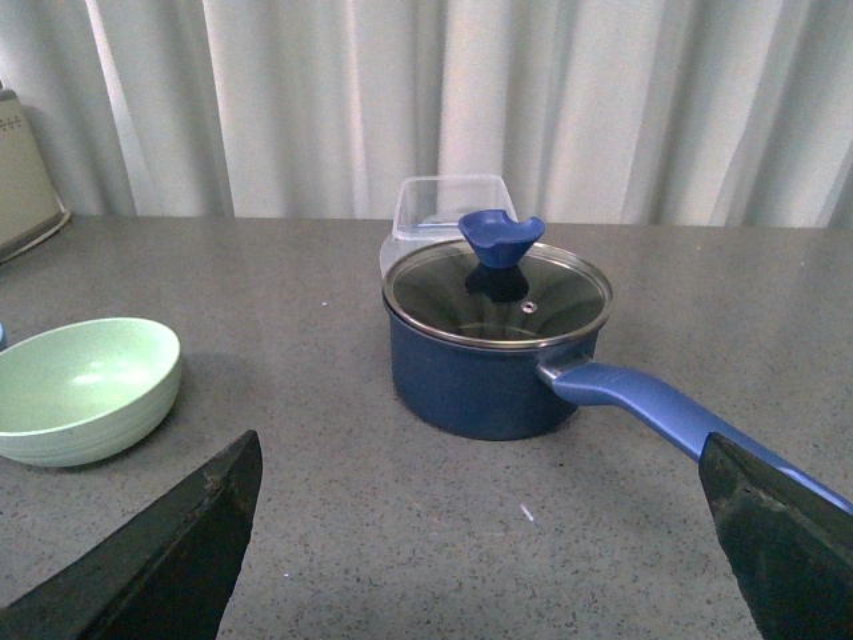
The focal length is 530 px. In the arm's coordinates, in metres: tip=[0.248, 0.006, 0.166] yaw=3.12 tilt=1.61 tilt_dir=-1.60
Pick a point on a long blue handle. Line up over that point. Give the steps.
Long blue handle: pixel (687, 432)
Where the gripper would land: below the image
Offset right in the image ≈ 0.109 m
Offset up in the image ≈ 0.112 m
Image right, in the arm's axes = (cos(yaw), sin(yaw)) = (cos(3.12), sin(3.12)) = (-1.000, 0.022)
Image up, in the arm's axes = (-sin(yaw), cos(yaw)) = (-0.022, -1.000)
Move = offset right * image right + offset up * image up = 0.109 * (-1.000, 0.022) + 0.112 * (-0.022, -1.000) = (-0.111, -0.110) m
Target = tip + move = (0.248, 0.006) + (-0.111, -0.110) = (0.137, -0.104) m
Distance to move = sqrt((-0.111)^2 + (-0.110)^2) = 0.156 m
Lined up before the move (within 0.02 m)? 0.156 >= 0.02, so no
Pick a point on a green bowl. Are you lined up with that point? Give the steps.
Green bowl: pixel (85, 388)
Where the gripper would land: below the image
Offset right in the image ≈ -0.276 m
Offset up in the image ≈ 0.259 m
Image right, in the arm's axes = (cos(yaw), sin(yaw)) = (cos(3.12), sin(3.12)) = (-1.000, 0.022)
Image up, in the arm's axes = (-sin(yaw), cos(yaw)) = (-0.022, -1.000)
Move = offset right * image right + offset up * image up = -0.276 * (-1.000, 0.022) + 0.259 * (-0.022, -1.000) = (0.270, -0.265) m
Target = tip + move = (0.248, 0.006) + (0.270, -0.265) = (0.518, -0.259) m
Distance to move = sqrt(0.270^2 + (-0.265)^2) = 0.378 m
Lined up (within 0.02 m)? 0.378 >= 0.02, so no
